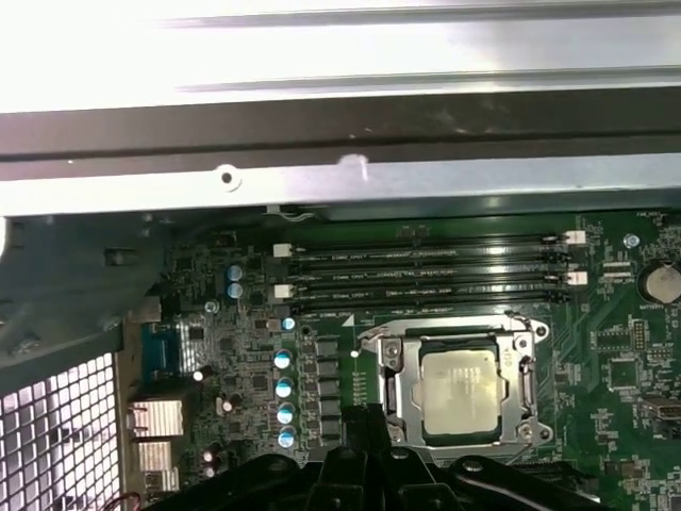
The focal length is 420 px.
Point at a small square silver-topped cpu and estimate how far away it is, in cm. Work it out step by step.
Location: (460, 383)
Edges: (458, 350), (462, 433)
Span in the image = sqrt((462 - 458)**2 + (433 - 350)**2) = 83 px
Real span ~ 4.4 cm
Distance from the camera = focal length * real span / span in the image = 420 * 4.4 / 83 = 22.3 cm
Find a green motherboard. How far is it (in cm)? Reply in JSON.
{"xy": [289, 292], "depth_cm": 20.9}
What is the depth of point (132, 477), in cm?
19.6
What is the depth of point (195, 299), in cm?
22.5
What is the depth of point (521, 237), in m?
0.224
